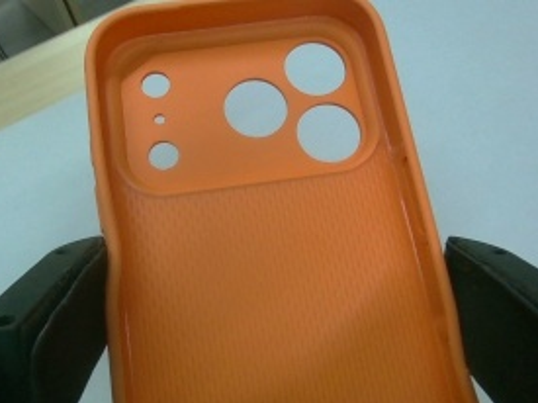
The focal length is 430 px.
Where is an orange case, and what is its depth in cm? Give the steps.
Location: (288, 366)
Endpoints: (111, 253), (432, 225)
Size in the image = sqrt((432 - 111)^2 + (253 - 225)^2) = 322 px
Physical size ≈ 6.7 cm
Depth = focal length * physical size / size in the image = 430 * 6.7 / 322 = 8.9 cm
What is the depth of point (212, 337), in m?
0.09
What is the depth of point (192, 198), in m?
0.10
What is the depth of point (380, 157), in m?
0.10
